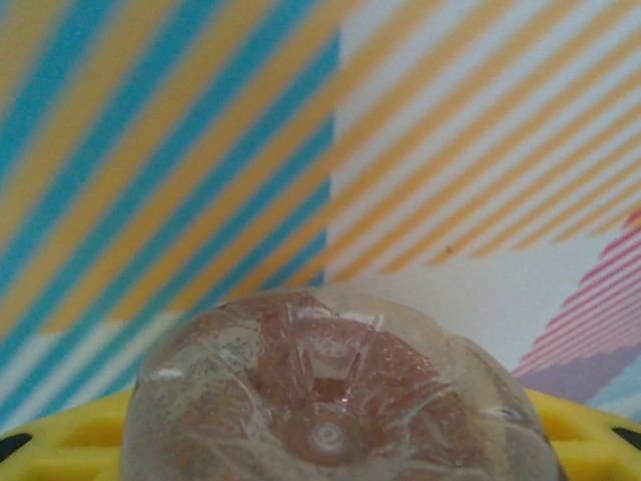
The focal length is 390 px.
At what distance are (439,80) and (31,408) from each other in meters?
0.117

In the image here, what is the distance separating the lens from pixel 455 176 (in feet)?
0.259

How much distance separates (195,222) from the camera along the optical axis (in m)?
0.071

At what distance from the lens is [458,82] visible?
0.212 ft

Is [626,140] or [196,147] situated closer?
[196,147]

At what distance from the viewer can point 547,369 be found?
17.5cm

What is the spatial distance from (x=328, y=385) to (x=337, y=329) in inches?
0.43

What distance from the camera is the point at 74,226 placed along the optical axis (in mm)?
65

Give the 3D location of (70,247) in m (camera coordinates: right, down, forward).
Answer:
(-0.042, 0.001, 0.068)

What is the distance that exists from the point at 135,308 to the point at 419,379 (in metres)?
0.059

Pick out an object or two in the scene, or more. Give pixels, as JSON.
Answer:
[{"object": "clear plastic bottle", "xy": [331, 392]}]

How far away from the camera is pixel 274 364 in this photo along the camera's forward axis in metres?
0.072

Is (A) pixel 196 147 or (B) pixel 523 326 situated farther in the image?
(B) pixel 523 326

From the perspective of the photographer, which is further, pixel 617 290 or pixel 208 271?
pixel 617 290

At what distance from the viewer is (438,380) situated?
7.2 centimetres

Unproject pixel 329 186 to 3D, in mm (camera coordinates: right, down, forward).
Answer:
(3, -10, 73)

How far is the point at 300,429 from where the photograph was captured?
6.7 centimetres

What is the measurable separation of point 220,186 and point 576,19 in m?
0.064
